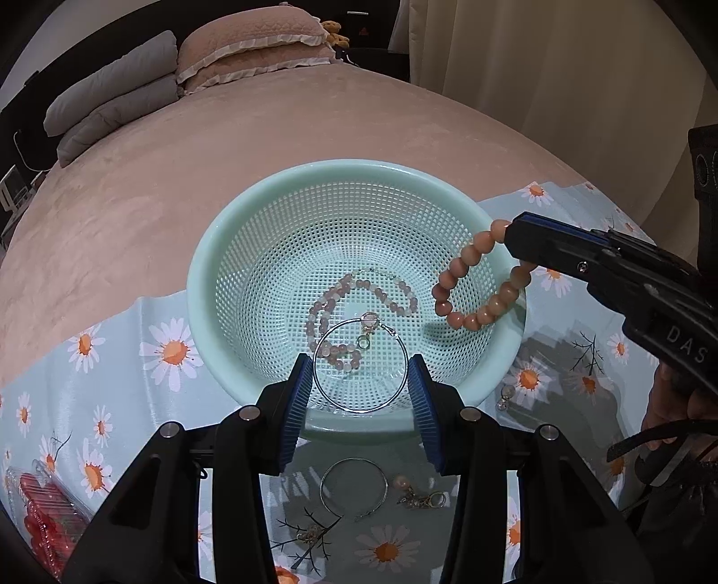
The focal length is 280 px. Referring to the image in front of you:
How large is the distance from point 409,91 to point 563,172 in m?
0.478

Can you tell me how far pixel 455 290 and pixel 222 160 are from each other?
0.376m

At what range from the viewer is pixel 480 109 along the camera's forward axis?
3.369 ft

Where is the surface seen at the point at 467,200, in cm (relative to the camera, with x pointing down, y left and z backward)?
(-7.1, -8.5, -19.4)

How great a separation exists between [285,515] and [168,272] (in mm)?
236

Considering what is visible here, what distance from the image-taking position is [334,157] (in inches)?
13.98

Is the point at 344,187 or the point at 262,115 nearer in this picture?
the point at 344,187

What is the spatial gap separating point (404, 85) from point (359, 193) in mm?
759

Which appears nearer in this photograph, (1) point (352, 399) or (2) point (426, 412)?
(2) point (426, 412)

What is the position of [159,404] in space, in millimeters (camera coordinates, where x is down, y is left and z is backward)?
(84, 149, -156)

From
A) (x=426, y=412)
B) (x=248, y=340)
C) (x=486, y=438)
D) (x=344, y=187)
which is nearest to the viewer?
(x=486, y=438)

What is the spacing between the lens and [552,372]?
19.6cm

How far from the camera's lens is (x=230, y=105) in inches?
21.21

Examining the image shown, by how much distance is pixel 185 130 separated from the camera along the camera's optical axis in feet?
1.503

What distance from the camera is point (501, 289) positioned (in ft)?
0.439

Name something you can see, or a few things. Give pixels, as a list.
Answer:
- hoop [361,365]

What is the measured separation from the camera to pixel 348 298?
22.4 cm

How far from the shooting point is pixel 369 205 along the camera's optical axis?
0.776ft
